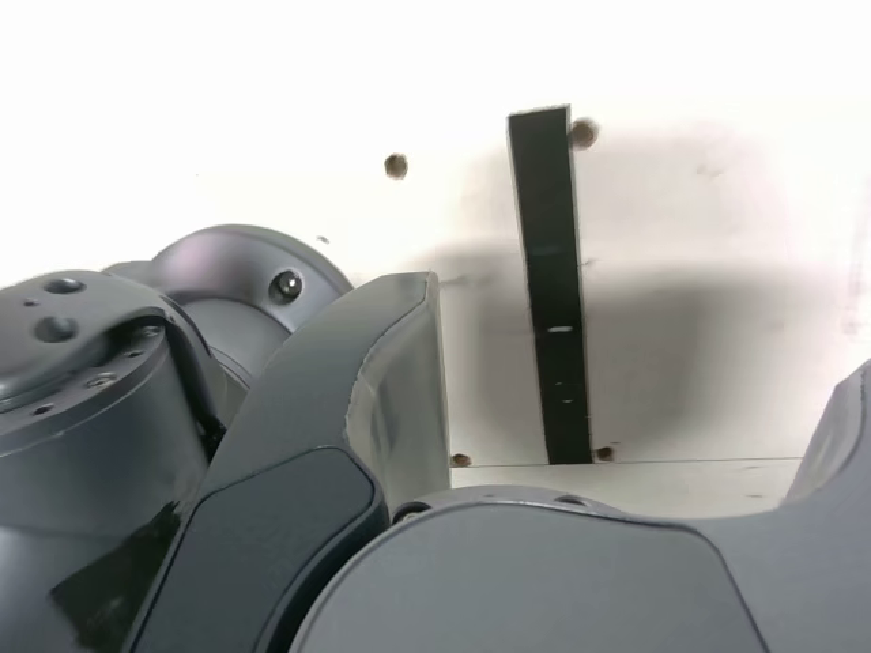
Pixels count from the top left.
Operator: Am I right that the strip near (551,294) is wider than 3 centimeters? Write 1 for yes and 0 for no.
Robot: 0
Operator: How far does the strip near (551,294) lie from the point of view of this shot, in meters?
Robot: about 0.202 meters
